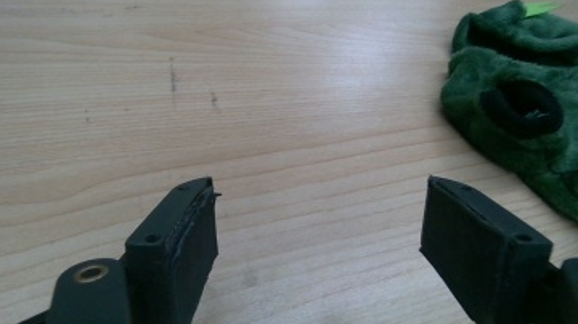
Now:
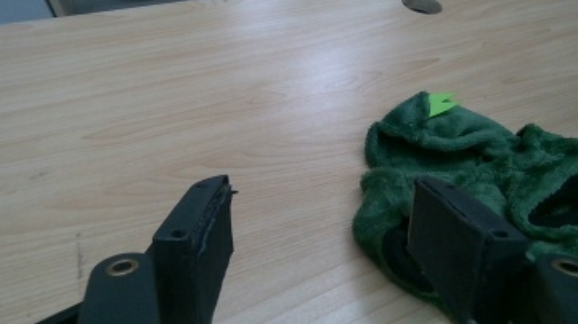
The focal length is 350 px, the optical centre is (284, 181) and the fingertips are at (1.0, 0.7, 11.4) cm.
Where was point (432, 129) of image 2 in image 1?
[527, 28]
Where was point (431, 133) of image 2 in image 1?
[525, 32]
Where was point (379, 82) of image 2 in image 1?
out of view
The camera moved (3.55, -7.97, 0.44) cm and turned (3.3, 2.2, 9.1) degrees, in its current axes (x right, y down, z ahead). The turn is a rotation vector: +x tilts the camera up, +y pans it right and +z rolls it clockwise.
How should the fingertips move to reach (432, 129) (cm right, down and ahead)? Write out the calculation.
Match in image 1: (527, 28)
Lens distortion: small
With the camera's turn undone = (527, 28) rotated by (-3.3, -2.2, -9.1) degrees = (478, 21)
Shift in y = 21 − 129 = -108 px
Pixels from centre = 21 − 181 = -160 px
Depth = (focal length × move down − pixels from centre × move ahead) / shift = (350 × (-7.97) − (-160) × 0.44) / (-108) = (-2789.5 − (-70.4)) / (-108) = -2719.1 / (-108) = 25.2 cm
Right of the camera = (x − centre x) × depth / focal length = (432 − 284) × 25.2 / 350 = 10.7 cm
Down from the camera = (y − centre y) × depth / focal length = (129 − 181) × 25.2 / 350 = -3.7 cm
Offset = (right, down, depth) − fingertips = (10.7, -3.7, 25.2) − (1.0, 0.7, 11.4) = (9.7, -4.4, 13.8) cm
Is that point where the fingertips would close? no
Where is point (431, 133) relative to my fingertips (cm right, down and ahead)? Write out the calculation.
Match in image 1: (525, 32)
Lens distortion: small
With the camera's turn undone = (525, 32) rotated by (-3.3, -2.2, -9.1) degrees = (477, 25)
Shift in y = 25 − 133 = -108 px
Pixels from centre = 25 − 181 = -156 px
Depth = (focal length × move down − pixels from centre × move ahead) / shift = (350 × (-7.97) − (-156) × 0.44) / (-108) = (-2789.5 − (-68.64)) / (-108) = -2720.86 / (-108) = 25.2 cm
Right of the camera = (x − centre x) × depth / focal length = (431 − 284) × 25.2 / 350 = 10.6 cm
Down from the camera = (y − centre y) × depth / focal length = (133 − 181) × 25.2 / 350 = -3.5 cm
Offset = (right, down, depth) − fingertips = (10.6, -3.5, 25.2) − (1.0, 0.7, 11.4) = (9.6, -4.2, 13.8) cm
Is that point where the fingertips would close? no
